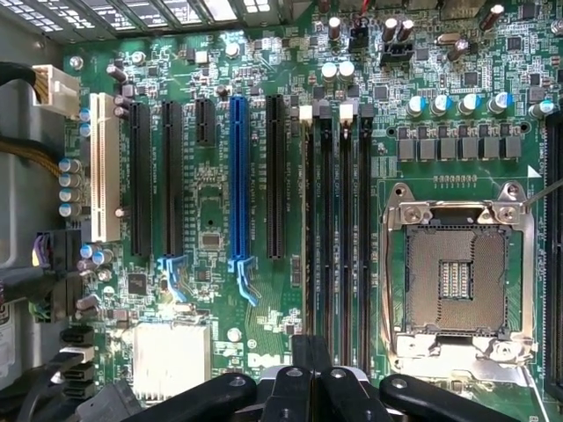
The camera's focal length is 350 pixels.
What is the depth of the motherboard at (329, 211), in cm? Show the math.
Actual span ≈ 27.4 cm
Edges: (61, 211), (555, 211)
Span in the image = 555 − 61 = 494 px
Depth = focal length × actual span ÷ span in the image = 350 × 27.4 ÷ 494 = 19.4 cm
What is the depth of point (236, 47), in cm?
19.9
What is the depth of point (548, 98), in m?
0.176
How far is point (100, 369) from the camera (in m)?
0.217
